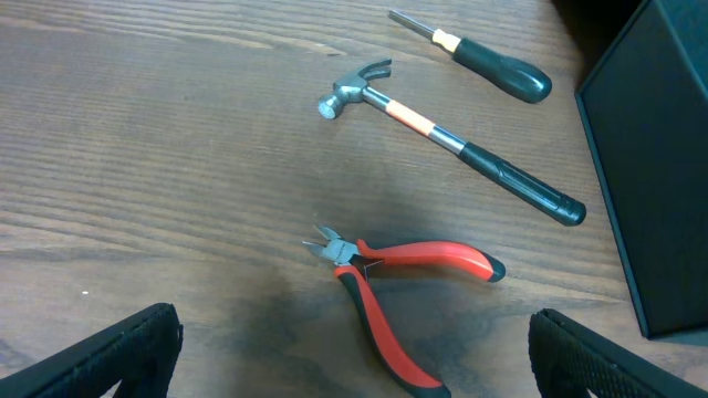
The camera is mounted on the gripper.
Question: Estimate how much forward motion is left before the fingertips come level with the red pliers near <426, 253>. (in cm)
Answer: 9.1 centimeters

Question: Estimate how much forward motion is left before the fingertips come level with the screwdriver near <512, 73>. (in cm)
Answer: 20.3 centimeters

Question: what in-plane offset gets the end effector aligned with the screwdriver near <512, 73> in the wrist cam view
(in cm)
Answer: Right: 11.3 centimeters, then up: 4.0 centimeters

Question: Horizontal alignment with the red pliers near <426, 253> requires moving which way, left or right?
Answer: Right

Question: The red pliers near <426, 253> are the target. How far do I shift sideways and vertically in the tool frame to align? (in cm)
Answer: Right: 3.8 centimeters, then down: 3.9 centimeters

